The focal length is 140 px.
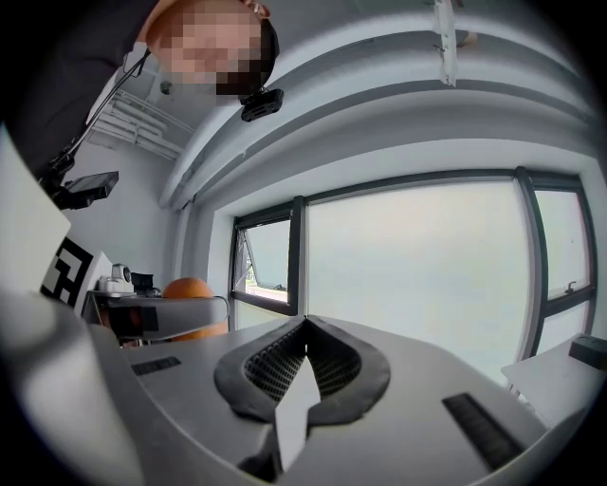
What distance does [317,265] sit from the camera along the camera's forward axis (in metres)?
1.02

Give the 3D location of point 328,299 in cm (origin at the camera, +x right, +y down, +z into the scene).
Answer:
(16.0, 39.6, 94.4)

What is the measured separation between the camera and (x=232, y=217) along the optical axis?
1491 millimetres

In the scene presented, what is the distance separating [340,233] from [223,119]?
98.3 cm

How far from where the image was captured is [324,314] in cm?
94.1

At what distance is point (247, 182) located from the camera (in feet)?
3.48

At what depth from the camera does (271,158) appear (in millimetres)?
942

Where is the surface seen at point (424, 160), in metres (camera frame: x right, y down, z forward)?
(0.622, -0.425, 0.563)

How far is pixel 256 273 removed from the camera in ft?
5.17

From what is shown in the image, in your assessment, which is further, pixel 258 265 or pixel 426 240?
pixel 258 265

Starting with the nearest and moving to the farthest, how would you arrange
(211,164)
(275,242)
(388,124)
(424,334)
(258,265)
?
1. (388,124)
2. (424,334)
3. (211,164)
4. (275,242)
5. (258,265)

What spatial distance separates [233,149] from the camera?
76.7cm

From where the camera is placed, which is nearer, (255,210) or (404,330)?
(404,330)

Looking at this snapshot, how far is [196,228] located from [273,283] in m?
1.23

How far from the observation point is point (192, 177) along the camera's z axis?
1.08 metres

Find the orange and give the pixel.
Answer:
(189, 289)

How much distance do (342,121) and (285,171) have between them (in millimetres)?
450

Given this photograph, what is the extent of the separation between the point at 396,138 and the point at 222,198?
1450 millimetres
